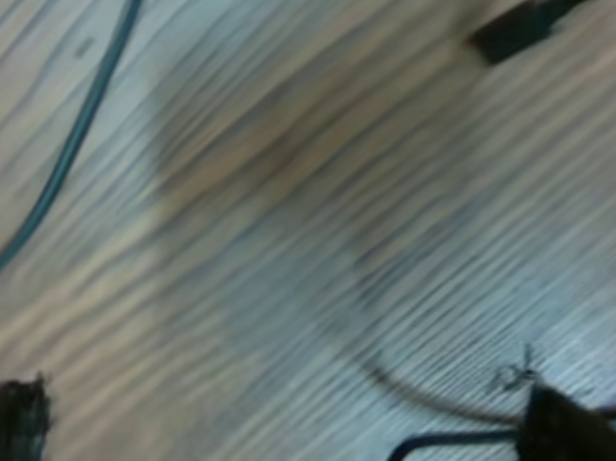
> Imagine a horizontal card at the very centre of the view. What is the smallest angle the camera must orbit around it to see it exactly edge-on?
72 degrees.
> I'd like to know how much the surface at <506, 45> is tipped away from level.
0 degrees.
